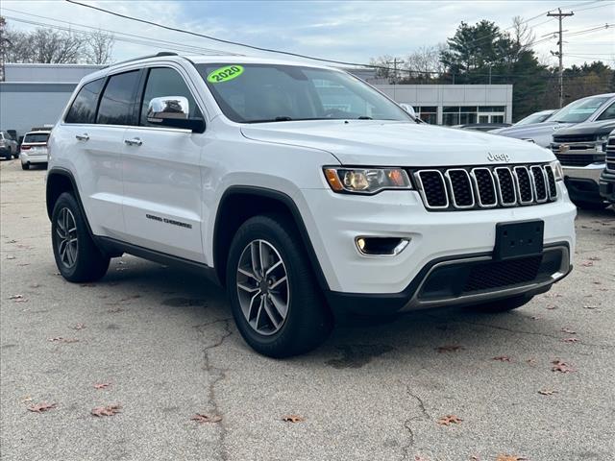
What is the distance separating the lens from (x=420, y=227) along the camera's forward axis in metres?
3.96

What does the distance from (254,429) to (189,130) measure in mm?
2357

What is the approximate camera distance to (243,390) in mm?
4168

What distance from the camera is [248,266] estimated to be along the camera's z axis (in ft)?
15.6

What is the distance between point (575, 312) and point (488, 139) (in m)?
1.81

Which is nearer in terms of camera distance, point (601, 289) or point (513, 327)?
point (513, 327)

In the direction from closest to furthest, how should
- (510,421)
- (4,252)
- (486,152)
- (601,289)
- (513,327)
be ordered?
(510,421)
(486,152)
(513,327)
(601,289)
(4,252)

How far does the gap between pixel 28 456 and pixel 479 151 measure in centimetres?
291

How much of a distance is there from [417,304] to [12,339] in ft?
9.96

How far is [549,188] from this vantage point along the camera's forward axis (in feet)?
15.4

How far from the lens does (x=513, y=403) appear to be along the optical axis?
3857 mm

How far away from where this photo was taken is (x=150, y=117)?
209 inches

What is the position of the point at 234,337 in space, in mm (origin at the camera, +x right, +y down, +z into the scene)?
(-513, 758, 5203)

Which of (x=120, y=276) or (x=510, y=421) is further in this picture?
(x=120, y=276)

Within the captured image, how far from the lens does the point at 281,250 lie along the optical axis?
4395mm

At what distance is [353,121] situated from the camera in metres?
5.30

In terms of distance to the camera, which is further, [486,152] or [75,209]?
[75,209]

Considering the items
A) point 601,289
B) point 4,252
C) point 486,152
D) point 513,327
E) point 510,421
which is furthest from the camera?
point 4,252

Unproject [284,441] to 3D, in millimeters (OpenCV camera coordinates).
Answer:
(-107, 1003, 3498)

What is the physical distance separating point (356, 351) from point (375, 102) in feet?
7.20

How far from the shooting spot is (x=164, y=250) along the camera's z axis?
560cm

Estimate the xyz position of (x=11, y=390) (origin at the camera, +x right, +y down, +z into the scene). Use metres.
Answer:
(-1.74, 0.94, 4.31)

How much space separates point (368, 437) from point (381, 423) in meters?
0.17
